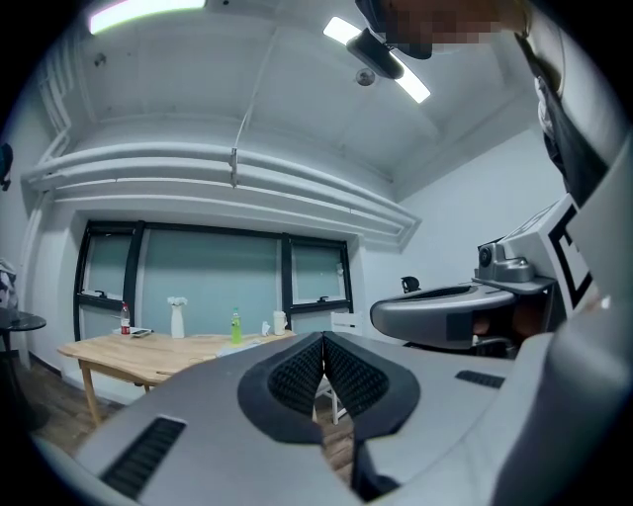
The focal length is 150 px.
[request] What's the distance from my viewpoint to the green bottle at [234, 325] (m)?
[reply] 0.8
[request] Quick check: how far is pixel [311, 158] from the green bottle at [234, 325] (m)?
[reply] 2.1
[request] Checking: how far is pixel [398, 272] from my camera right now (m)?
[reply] 2.2
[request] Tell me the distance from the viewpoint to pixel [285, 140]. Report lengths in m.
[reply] 1.7
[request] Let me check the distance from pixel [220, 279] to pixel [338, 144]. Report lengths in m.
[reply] 2.5
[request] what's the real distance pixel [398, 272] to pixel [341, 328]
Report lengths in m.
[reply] 1.4
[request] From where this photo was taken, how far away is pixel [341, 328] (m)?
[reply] 1.4
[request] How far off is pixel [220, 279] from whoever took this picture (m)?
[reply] 1.4
